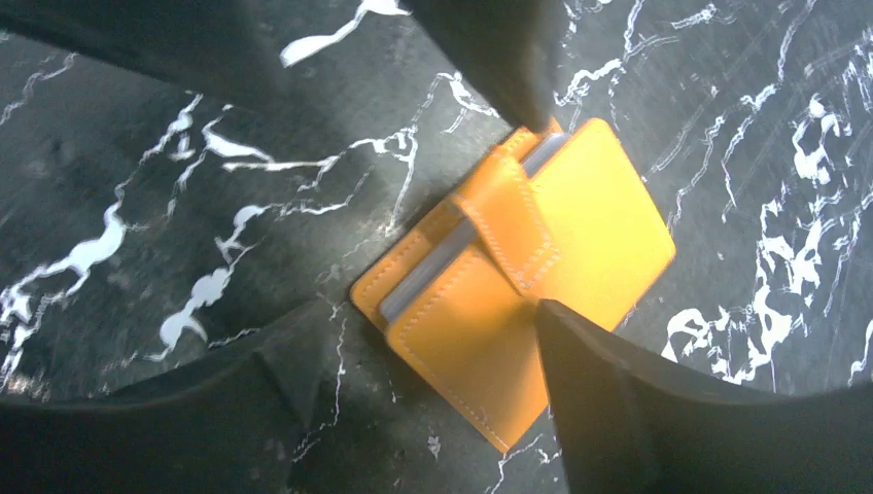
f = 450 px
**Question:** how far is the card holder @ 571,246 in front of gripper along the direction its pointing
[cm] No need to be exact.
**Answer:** 2 cm ahead.

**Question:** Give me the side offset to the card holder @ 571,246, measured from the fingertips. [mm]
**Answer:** 48 mm to the right, approximately.

